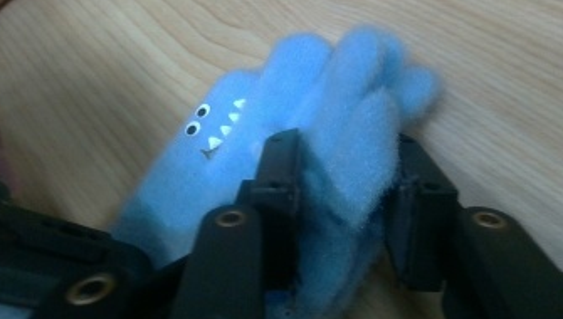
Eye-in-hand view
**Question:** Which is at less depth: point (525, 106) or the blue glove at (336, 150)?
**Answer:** The blue glove at (336, 150), by the look of it.

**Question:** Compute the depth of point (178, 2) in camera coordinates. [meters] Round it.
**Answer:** Somewhere near 0.17 m.

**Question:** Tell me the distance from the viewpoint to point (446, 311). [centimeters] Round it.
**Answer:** Roughly 7 cm.

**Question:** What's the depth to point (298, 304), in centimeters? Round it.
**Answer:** I'd say 8 cm.

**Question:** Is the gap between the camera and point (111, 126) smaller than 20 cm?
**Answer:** Yes.

